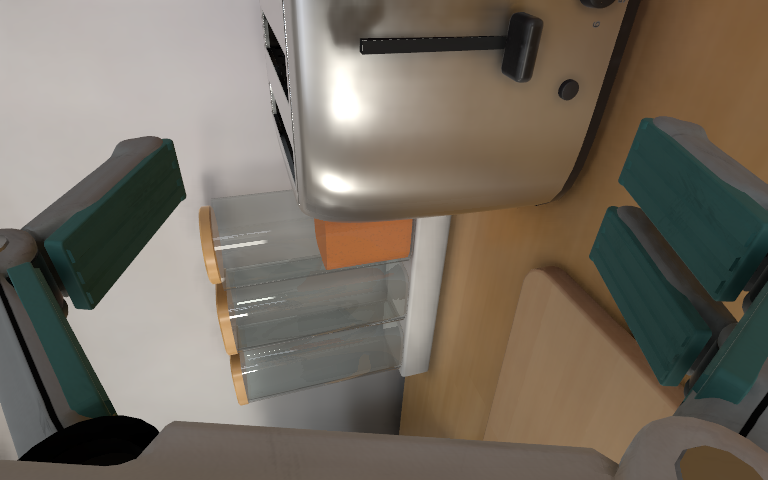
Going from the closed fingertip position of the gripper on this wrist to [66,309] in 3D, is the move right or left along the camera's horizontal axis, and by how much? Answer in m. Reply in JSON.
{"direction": "left", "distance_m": 0.069}

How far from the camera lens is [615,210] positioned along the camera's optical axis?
129 millimetres

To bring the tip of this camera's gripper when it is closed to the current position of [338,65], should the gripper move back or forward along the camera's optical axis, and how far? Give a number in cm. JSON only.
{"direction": "forward", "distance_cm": 12.4}

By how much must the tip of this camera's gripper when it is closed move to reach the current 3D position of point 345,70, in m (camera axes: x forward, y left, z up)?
(0.126, 0.024, 0.077)

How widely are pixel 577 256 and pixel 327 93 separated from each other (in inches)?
9.57

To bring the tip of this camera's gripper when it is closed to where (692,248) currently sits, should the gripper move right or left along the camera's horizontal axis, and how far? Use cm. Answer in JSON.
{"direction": "right", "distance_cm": 5.9}

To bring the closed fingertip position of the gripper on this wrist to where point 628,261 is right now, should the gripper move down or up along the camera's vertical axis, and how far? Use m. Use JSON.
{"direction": "down", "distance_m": 0.022}

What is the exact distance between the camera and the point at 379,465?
0.042 metres

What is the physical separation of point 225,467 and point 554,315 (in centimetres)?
38.1

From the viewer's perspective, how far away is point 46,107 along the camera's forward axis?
0.499 m

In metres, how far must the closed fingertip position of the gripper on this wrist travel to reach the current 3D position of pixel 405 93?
0.157

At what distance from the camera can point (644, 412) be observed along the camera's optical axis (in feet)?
1.002

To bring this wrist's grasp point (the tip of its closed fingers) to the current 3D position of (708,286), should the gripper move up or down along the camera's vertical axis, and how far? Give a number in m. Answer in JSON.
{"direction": "down", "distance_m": 0.026}

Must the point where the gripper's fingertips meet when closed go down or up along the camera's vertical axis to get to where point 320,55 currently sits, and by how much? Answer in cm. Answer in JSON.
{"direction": "up", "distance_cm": 8.3}

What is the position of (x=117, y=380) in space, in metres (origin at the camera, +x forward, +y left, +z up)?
(0.748, 0.432, -0.228)

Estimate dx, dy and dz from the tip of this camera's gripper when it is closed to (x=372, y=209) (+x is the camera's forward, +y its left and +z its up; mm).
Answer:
(194, 11, 5)

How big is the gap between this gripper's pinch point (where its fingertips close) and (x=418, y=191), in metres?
0.191

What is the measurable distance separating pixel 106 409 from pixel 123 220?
0.181ft

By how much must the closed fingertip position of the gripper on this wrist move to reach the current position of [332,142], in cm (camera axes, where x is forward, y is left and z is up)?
(15.0, 3.4, 4.2)

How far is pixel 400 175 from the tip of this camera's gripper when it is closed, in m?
0.177
